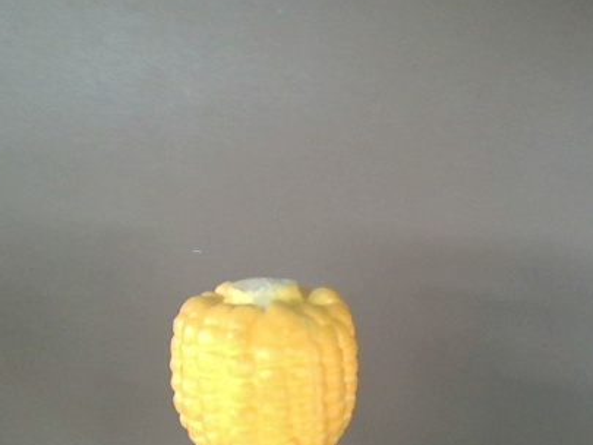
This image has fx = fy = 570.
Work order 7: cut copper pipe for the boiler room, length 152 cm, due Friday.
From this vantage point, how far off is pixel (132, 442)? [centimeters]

approximately 37.0 cm

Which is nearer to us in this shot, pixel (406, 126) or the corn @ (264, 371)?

the corn @ (264, 371)

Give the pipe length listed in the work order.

152 cm

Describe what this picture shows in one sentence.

A yellow ear of corn, cut off at the bottom edge of the picture, is seen against a plain grey-brown surface.

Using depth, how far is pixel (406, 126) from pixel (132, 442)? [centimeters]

approximately 26.9 cm

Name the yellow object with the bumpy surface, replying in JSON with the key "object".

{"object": "corn"}

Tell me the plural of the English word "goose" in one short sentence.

The plural of "goose" is "geese".

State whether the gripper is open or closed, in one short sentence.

No gripper fingers can be seen, so I can't tell whether it is open or closed.

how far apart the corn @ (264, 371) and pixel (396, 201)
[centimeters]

approximately 23.0 cm

